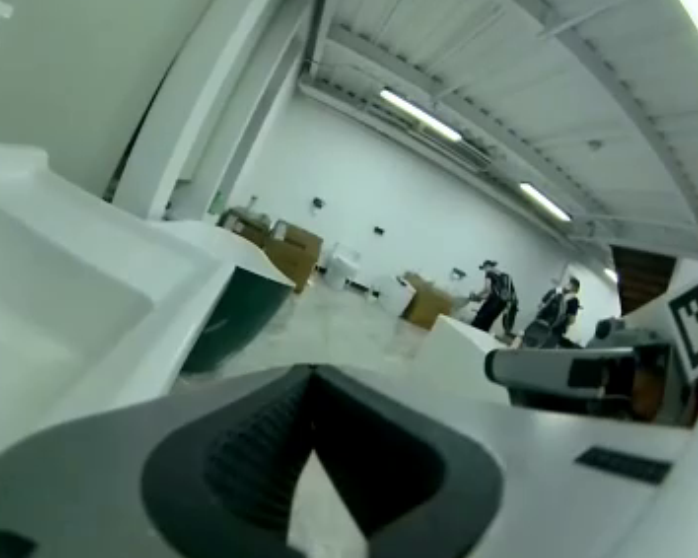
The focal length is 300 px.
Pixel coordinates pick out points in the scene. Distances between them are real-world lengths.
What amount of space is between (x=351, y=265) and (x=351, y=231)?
0.514 m

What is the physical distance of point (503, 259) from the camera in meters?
4.756

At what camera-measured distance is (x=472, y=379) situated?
212.3 cm

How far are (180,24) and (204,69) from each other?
0.232 meters

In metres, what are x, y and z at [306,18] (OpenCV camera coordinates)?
(-0.367, -2.572, 2.235)

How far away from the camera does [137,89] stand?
2.820 ft

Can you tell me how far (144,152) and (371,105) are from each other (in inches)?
142.19

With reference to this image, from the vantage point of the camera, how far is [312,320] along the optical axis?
268.9 cm

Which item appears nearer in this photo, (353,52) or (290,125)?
(353,52)

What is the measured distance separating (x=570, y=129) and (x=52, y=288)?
392.2cm

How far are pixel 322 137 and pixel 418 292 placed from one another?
8.804ft

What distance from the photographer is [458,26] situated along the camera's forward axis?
6.330 ft

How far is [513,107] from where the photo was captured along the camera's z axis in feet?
8.995

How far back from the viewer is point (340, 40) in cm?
256.8

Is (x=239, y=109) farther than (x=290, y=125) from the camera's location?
No

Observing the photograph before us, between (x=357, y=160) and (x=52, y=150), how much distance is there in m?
3.874

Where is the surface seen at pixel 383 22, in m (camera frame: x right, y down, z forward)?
(0.408, -2.459, 2.239)

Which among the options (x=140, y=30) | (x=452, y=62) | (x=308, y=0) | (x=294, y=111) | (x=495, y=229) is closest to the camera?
(x=140, y=30)

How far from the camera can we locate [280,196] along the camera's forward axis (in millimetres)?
4030

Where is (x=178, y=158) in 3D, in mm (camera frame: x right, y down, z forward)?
(-818, -560, 1200)

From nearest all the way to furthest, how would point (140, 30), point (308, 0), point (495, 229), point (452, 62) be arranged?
1. point (140, 30)
2. point (308, 0)
3. point (452, 62)
4. point (495, 229)

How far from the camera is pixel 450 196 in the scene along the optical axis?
4373 millimetres

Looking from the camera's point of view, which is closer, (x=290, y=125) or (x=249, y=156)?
(x=249, y=156)
